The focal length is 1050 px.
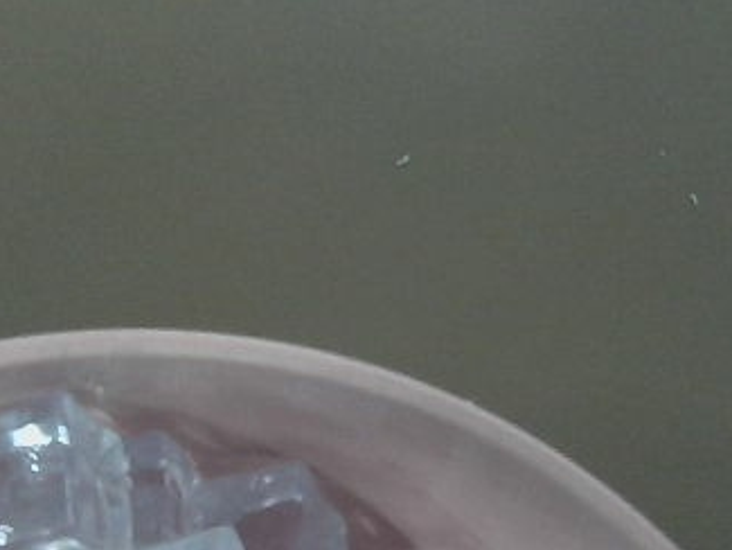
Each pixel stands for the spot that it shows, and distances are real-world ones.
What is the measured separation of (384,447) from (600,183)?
0.117m

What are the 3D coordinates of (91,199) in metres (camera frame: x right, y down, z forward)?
(-0.062, -0.017, 0.238)

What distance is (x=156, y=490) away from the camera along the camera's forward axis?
6.58 inches

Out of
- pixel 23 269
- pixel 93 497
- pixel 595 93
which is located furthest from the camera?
pixel 595 93

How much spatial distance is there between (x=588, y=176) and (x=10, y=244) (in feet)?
0.439

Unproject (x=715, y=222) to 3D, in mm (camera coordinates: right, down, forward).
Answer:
(83, -12, 252)

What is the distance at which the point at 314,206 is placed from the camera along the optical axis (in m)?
0.243

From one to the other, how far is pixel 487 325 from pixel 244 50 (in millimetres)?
85

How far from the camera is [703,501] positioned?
239 millimetres

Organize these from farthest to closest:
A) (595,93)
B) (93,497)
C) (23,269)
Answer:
(595,93)
(23,269)
(93,497)

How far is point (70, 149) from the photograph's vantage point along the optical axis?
24.0 cm

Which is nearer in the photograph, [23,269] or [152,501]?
[152,501]

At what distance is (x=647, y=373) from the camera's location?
0.243 m

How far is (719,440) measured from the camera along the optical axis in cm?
24.2

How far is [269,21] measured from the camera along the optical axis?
250 millimetres

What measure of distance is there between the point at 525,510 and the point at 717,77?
0.485 feet

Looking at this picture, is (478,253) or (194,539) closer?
(194,539)

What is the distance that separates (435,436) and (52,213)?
127 mm

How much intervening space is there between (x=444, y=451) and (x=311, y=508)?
1.60 inches

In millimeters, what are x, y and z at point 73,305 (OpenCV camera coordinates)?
(-65, 7, 233)

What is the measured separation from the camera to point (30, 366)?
135mm

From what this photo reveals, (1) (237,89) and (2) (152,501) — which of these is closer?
(2) (152,501)

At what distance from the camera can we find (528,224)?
24.7cm
